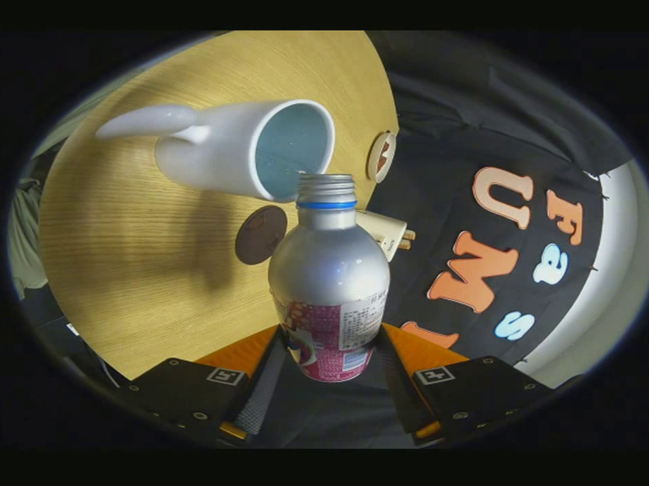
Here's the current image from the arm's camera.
After rotating the image 180 degrees, would the white cup be shown lower than the bottle located at [329, 281]?
Options: no | yes
yes
With y measured downward from the top of the image, whose center has the lower y number, the white cup or the bottle located at [329, 281]?
Options: the bottle | the white cup
the white cup
